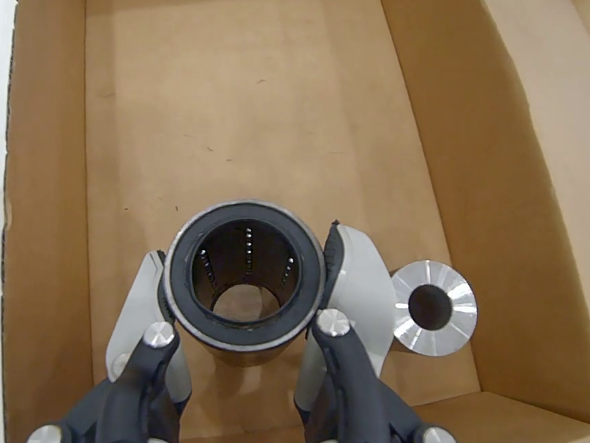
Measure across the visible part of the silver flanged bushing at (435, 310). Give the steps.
Actual size: about 3.8 cm
Edge pixels: (433, 261), (437, 356)
Size in the image = sqrt((437 - 433)^2 + (356 - 261)^2) = 95 px
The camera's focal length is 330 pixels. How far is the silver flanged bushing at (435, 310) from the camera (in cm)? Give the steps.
Distance = focal length * actual size / size in the image = 330 * 3.8 / 95 = 13.2 cm
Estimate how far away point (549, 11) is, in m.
0.190
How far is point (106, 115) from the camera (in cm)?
19.5
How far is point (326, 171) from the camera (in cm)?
19.3
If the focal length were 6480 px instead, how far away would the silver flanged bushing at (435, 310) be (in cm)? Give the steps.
Distance = focal length * actual size / size in the image = 6480 * 3.8 / 95 = 259.2 cm
